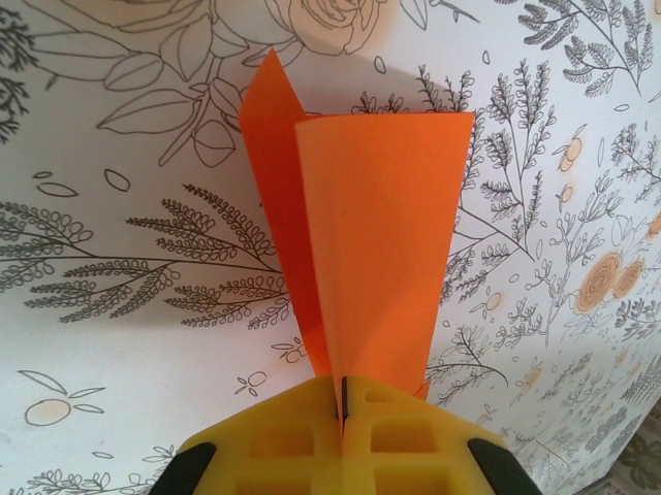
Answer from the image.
[request] What side-to-side motion aligns the claw with the orange paper seen at (358,190)?
[reply] Should be 0.4 centimeters to the right.
[request] camera view, up or down, to get the fingers pointed at the orange paper seen at (358,190)
[reply] In the picture, up.
[request] side-to-side offset of the drawn rose seen at (600,281) from fingertips
[reply] Roughly 15.1 centimeters to the right.
[request] Could you estimate how far the orange paper seen at (358,190) is from the camera?
[reply] The camera is 9.9 centimeters from the orange paper seen at (358,190).
